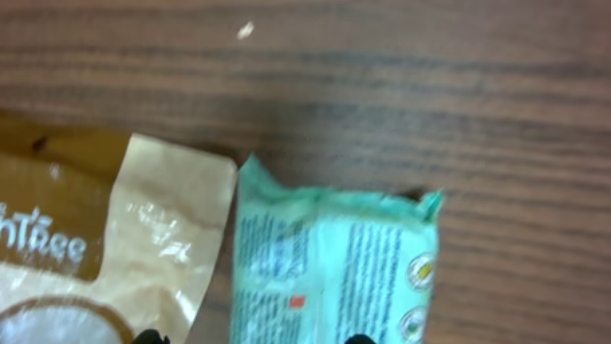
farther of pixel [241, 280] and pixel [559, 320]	Pixel [559, 320].
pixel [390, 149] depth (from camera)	7.2 inches.
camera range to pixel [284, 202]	6.1 inches.
